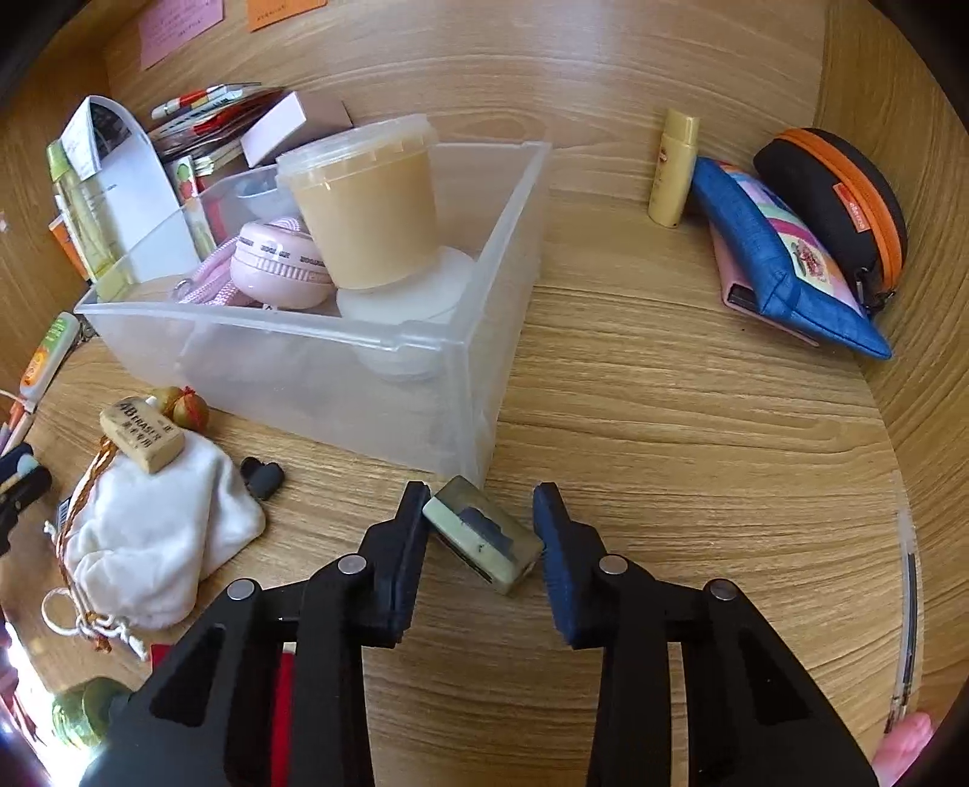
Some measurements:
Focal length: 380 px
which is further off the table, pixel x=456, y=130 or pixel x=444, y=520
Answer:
pixel x=456, y=130
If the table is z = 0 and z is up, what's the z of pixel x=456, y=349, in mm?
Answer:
76
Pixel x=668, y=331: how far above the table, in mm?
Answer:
0
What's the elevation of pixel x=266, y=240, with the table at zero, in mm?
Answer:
60
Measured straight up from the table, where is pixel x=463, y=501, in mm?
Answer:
28
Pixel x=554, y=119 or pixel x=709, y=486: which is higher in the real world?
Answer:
pixel x=554, y=119
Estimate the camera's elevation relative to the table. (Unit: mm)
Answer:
127
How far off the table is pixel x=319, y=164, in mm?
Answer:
97
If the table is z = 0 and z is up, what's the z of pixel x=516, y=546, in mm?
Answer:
30
